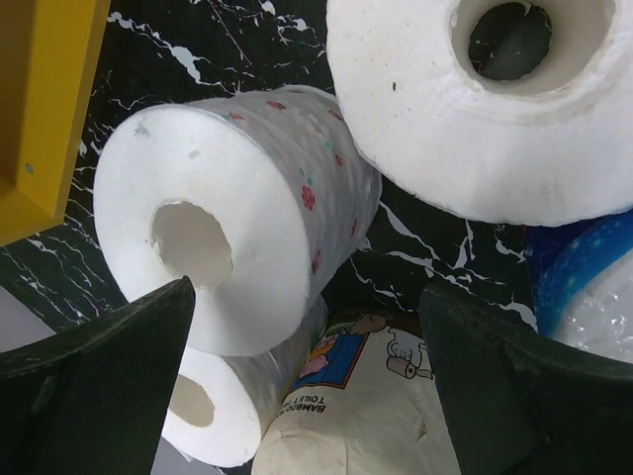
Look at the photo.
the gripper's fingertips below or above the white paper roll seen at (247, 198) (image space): below
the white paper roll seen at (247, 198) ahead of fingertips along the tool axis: 1.7cm
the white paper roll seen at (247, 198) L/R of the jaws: left
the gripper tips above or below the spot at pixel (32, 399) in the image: above
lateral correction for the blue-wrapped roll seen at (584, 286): right by 8.1cm
